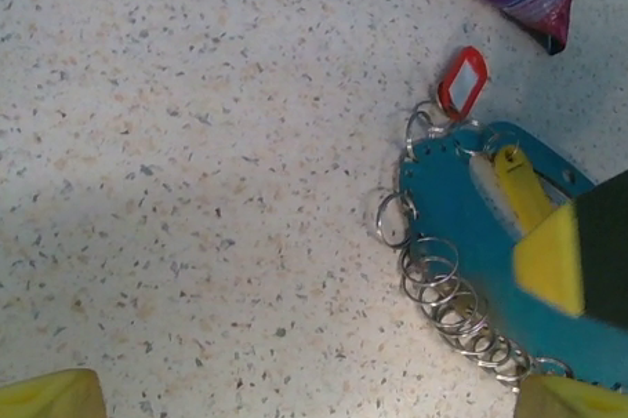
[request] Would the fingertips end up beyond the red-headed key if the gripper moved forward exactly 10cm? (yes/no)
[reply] No.
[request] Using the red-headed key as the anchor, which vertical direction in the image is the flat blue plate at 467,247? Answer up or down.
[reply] down
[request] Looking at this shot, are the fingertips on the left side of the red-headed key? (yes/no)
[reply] Yes.
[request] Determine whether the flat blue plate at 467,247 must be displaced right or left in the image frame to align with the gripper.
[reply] left
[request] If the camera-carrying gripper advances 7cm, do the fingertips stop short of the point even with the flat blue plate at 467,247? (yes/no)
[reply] Yes.
